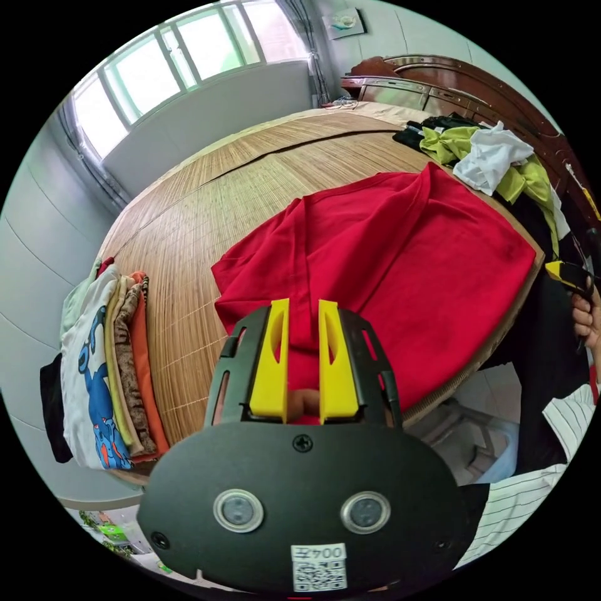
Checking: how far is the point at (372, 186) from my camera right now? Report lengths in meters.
0.425 meters

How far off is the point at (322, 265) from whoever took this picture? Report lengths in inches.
12.7 inches

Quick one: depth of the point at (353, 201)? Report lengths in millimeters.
403 millimeters

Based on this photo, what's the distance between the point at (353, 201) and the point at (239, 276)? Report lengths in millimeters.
341 millimeters

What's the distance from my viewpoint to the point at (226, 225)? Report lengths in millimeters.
471 millimeters

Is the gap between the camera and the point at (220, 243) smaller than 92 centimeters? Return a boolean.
True

